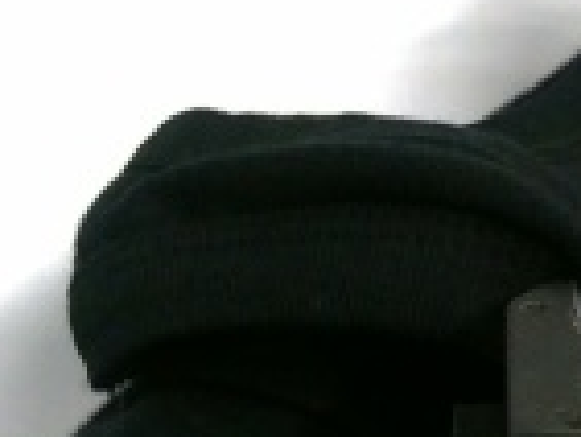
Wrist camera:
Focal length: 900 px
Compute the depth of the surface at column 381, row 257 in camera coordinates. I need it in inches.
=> Around 4.9 in
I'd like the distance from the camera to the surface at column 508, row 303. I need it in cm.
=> Around 11.9 cm
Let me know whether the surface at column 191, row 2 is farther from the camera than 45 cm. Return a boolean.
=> False
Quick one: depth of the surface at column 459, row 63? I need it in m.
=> Around 0.253 m
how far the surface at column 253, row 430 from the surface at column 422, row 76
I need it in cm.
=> Around 13.7 cm
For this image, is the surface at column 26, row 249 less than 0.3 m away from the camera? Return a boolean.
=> True
